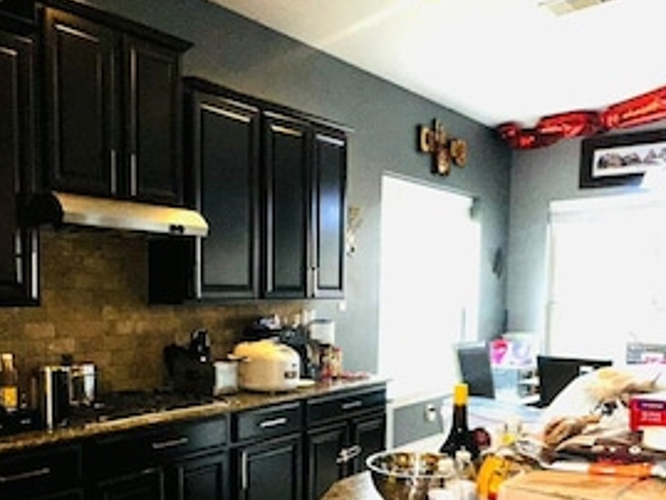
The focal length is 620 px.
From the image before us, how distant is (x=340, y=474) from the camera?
3422 millimetres

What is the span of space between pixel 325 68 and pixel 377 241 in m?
1.23

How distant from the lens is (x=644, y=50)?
448cm

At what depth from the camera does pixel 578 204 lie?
239 inches

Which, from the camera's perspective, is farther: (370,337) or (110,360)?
(370,337)

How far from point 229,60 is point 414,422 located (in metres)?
3.01

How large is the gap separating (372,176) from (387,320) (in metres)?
1.09

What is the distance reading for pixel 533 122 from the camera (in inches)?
240

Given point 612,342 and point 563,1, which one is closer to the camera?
point 563,1

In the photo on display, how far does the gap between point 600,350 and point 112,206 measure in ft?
15.9

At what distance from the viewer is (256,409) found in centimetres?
291

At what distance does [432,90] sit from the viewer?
5139mm

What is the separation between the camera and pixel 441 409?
5217 millimetres

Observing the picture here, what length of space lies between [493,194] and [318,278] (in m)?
2.95

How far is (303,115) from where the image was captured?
365 centimetres

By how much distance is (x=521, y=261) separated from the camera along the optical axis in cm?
628

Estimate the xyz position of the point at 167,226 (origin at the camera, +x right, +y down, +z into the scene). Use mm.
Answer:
(-737, -83, 2646)

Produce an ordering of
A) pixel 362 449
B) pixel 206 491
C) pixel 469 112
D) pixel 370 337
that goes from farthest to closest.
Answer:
pixel 469 112 → pixel 370 337 → pixel 362 449 → pixel 206 491

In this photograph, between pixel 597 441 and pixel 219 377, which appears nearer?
pixel 597 441

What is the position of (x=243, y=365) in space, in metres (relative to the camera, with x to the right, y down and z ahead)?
(-0.50, 0.64, 3.22)

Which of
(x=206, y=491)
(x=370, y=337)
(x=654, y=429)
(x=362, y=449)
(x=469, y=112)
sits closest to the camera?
(x=654, y=429)

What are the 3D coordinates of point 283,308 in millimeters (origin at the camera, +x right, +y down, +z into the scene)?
(-340, 394, 3860)

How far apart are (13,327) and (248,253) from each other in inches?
49.5
